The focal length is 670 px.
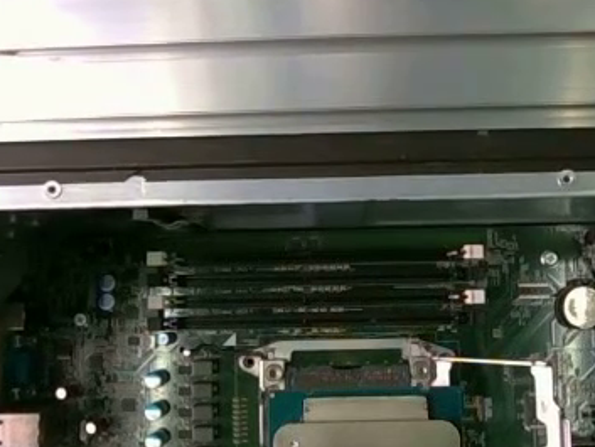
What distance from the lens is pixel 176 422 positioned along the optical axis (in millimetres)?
320

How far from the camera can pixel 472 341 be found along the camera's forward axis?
31.6 centimetres

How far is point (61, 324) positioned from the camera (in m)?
0.330

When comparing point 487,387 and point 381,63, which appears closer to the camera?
point 487,387

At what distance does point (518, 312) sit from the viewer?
1.036ft

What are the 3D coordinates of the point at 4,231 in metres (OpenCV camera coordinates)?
(-0.116, 0.003, 0.268)

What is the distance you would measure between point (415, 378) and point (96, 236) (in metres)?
0.169

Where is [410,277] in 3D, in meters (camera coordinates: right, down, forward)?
(0.055, 0.026, 0.319)

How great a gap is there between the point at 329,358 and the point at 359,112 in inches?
4.96

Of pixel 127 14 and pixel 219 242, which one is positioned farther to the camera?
pixel 127 14

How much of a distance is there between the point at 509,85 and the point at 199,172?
8.52 inches

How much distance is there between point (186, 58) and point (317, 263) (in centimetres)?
13.0

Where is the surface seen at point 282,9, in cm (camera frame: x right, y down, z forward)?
(-0.8, -11.3, 35.4)

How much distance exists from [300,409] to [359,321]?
0.164 m

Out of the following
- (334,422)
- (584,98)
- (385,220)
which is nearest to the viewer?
(334,422)

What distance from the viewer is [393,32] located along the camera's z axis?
1.140ft

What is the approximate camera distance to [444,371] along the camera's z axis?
0.309 metres

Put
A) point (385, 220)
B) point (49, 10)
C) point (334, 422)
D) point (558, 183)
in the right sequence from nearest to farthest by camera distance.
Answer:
point (334, 422), point (558, 183), point (385, 220), point (49, 10)

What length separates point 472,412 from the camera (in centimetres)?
31.2

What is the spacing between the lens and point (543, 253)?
12.52 inches

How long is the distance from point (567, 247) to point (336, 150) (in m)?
0.187

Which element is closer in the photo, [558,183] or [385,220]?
[558,183]

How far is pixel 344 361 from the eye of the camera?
31.8cm
